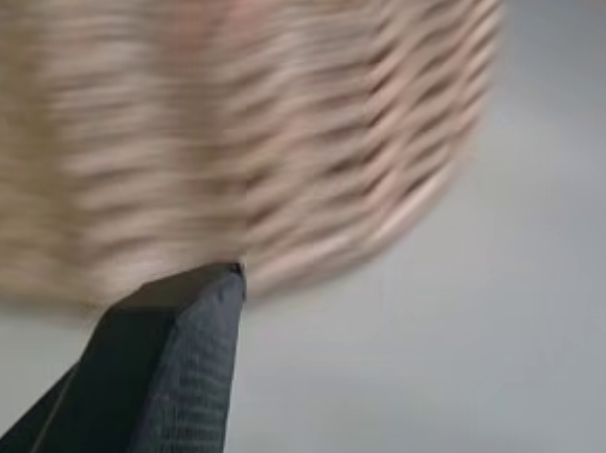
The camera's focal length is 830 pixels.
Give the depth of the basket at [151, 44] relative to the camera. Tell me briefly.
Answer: Its depth is about 6.6 inches.
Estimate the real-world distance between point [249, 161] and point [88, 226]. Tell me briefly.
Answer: Best guess: 1.5 inches.
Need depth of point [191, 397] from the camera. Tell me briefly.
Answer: Close to 3.2 inches.
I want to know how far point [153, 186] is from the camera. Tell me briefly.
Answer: Around 7.4 inches.
